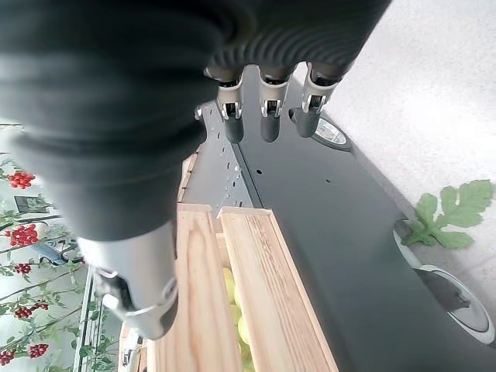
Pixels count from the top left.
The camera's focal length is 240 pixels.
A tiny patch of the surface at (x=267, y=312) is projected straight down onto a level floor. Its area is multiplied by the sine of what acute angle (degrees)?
approx. 5°
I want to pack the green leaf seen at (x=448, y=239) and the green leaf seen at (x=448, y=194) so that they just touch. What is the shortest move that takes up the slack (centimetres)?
approx. 3.3 centimetres
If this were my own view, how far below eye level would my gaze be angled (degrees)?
approx. 28°
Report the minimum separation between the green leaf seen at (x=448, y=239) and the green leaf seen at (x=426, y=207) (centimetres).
approx. 1.8 centimetres
